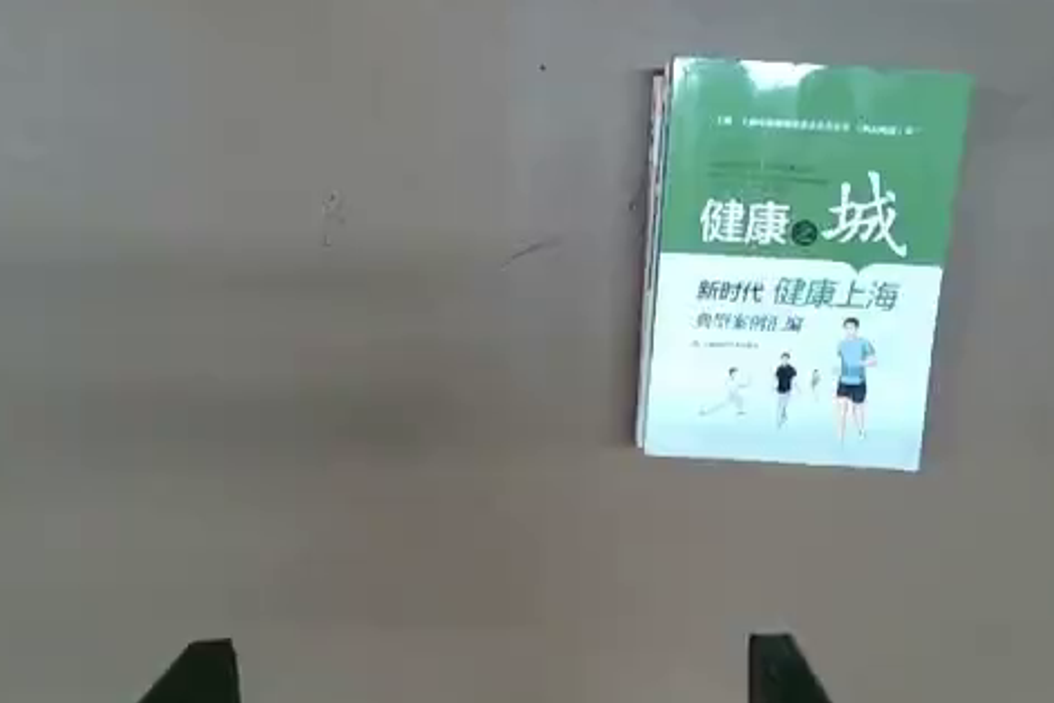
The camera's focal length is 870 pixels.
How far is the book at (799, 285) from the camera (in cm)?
52.1
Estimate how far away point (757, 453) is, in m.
0.541
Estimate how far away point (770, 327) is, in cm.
52.7
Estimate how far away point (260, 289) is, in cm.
56.1
